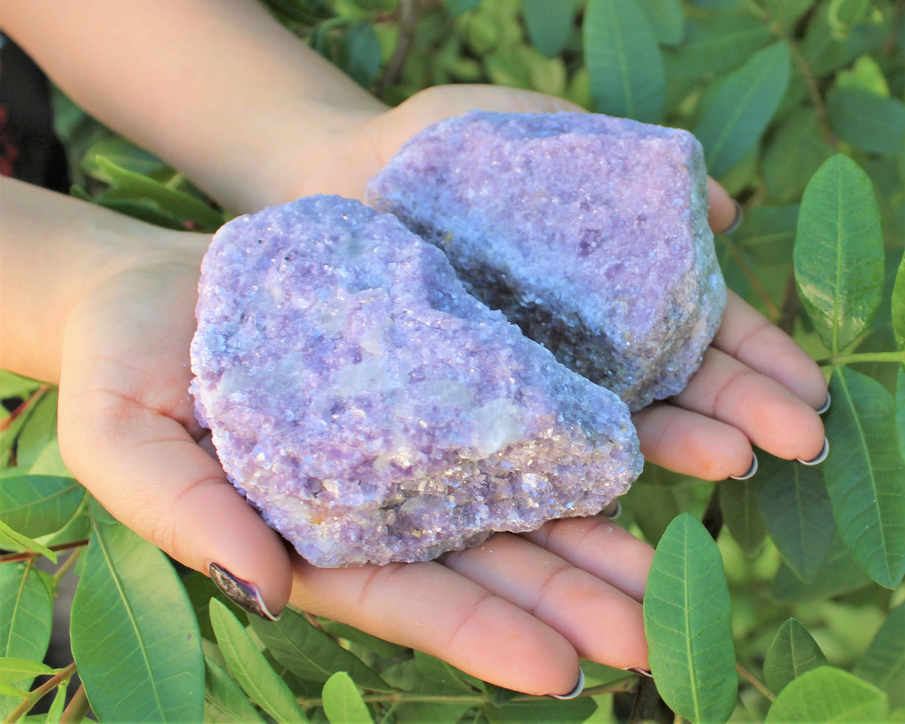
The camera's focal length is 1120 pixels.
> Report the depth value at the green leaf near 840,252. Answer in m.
0.273 m
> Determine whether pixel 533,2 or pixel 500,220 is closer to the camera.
pixel 500,220
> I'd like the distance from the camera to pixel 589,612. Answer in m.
0.244 m
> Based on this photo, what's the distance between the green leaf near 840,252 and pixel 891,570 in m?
0.077 m
